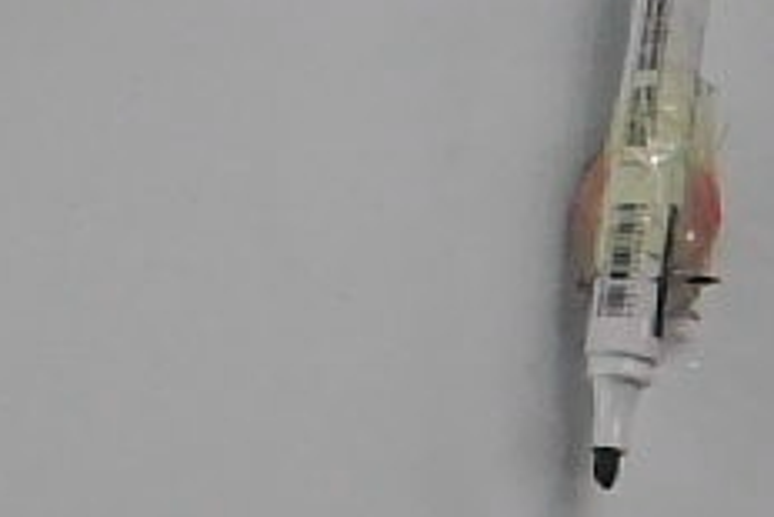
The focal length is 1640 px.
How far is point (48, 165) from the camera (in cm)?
35.8
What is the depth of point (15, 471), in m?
0.340
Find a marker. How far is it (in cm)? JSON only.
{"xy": [648, 201], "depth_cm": 33.4}
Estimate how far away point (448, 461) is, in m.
0.341
